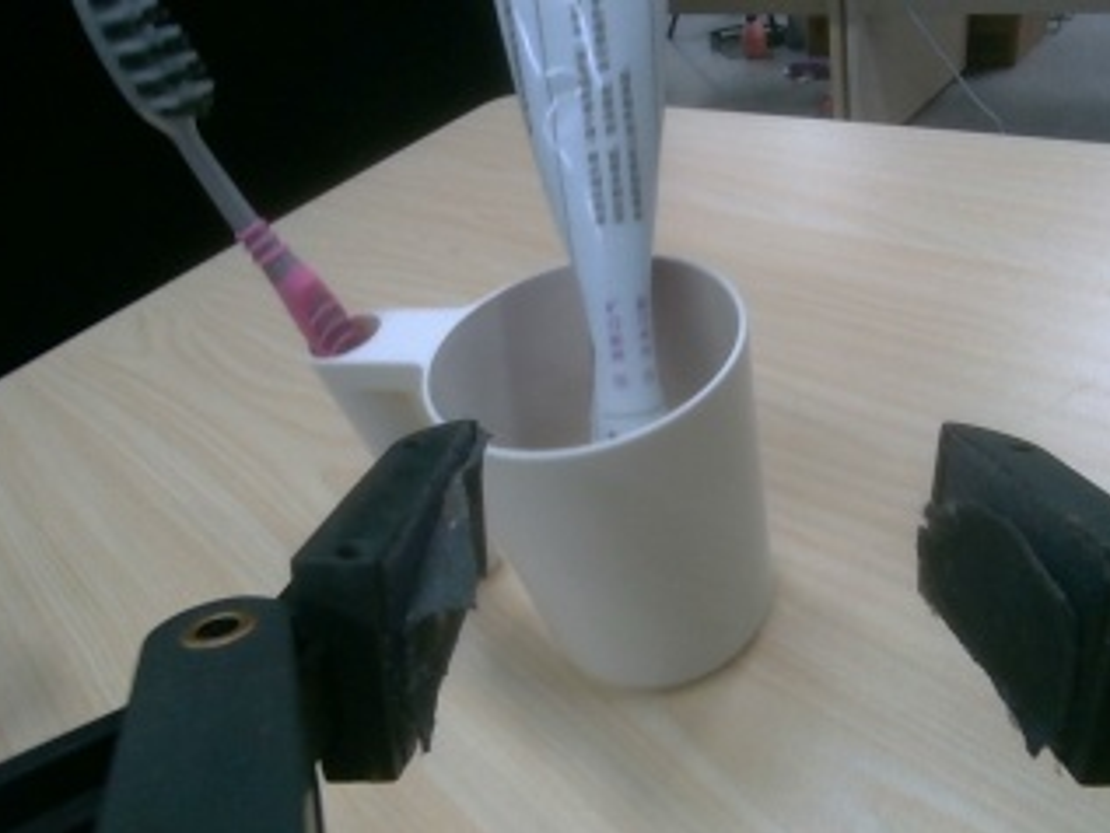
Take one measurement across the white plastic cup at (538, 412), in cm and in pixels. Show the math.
Physical span: about 9.9 cm
Endpoints: (525, 282), (562, 647)
Span in the image = sqrt((562 - 525)^2 + (647 - 282)^2) = 367 px
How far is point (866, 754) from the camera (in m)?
0.19
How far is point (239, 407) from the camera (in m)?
0.37
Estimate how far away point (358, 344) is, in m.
0.20
